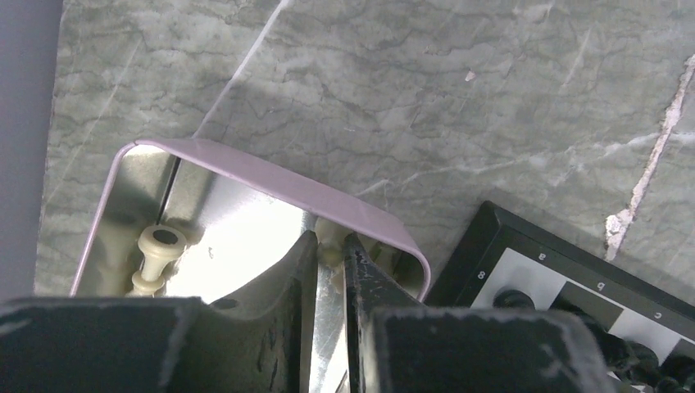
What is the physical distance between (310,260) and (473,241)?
8.4 cm

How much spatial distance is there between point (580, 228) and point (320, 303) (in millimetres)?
132

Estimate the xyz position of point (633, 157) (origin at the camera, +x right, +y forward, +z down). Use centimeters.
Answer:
(13.6, 16.5, -1.9)

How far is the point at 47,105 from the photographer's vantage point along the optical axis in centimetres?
16.7

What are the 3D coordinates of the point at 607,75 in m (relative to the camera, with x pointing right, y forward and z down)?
(0.118, 0.159, -0.056)

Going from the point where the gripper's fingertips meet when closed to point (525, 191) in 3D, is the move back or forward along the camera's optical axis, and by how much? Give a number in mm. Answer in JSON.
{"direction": "forward", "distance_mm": 18}

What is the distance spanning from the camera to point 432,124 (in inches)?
6.40

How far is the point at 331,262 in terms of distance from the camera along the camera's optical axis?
6.47 inches

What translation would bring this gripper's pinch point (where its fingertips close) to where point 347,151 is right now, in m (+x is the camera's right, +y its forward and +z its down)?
(0.007, 0.015, -0.039)

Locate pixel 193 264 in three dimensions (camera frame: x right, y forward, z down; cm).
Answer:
(-7.6, 17.3, 3.2)

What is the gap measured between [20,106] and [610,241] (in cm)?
29.1

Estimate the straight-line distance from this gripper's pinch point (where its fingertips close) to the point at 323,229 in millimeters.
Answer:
13

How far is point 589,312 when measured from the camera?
16.0cm

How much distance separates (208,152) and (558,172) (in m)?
0.159

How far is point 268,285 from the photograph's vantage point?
0.090 m

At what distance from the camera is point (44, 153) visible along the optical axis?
0.568 feet

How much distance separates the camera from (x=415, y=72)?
159 mm

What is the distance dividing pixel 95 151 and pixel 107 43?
49 millimetres

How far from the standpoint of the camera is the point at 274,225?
0.553 feet

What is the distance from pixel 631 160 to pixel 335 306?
0.157m

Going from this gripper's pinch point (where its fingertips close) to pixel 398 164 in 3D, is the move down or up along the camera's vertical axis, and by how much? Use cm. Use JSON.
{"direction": "up", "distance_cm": 3.4}

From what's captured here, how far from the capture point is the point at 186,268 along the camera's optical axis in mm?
174
